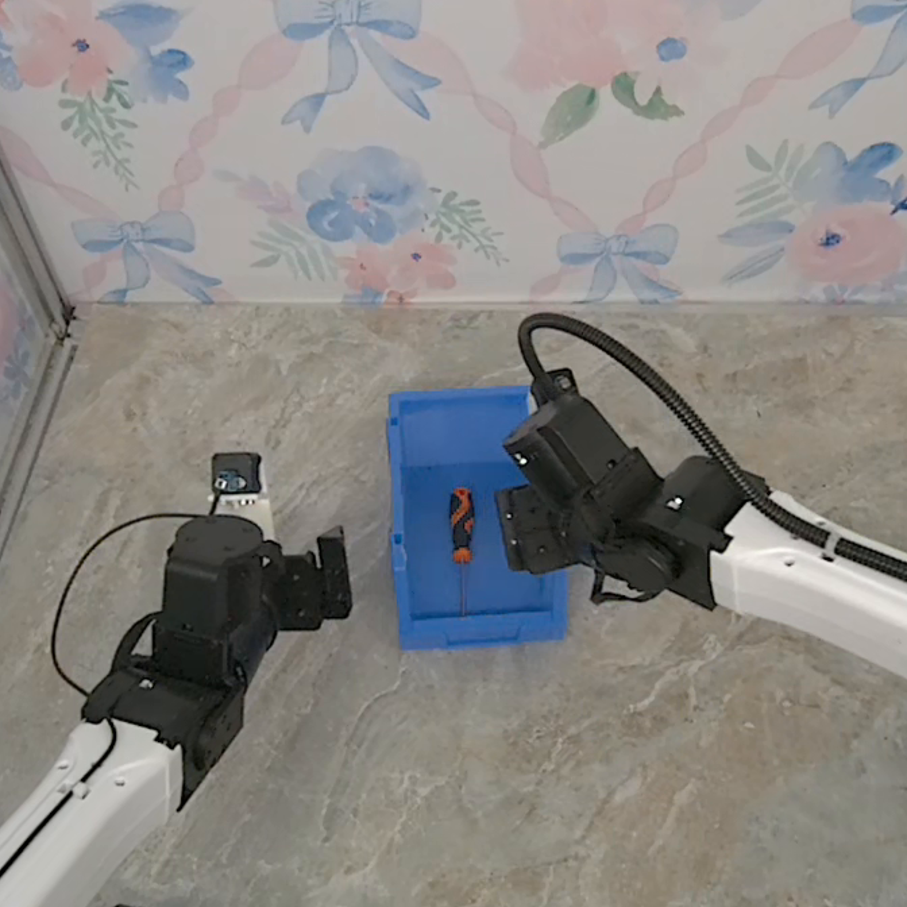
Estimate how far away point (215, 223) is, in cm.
116.5
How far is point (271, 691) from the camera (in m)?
0.93
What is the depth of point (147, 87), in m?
1.03
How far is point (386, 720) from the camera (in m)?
0.91
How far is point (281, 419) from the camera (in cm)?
112.4
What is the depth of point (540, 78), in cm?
102.9
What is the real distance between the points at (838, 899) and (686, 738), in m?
0.17
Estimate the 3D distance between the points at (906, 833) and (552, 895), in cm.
30.3
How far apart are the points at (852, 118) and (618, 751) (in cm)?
68.2
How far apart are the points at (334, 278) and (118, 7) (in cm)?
38.6
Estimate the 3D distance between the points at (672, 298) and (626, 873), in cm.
68.8
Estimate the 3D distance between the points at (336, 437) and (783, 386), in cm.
50.9
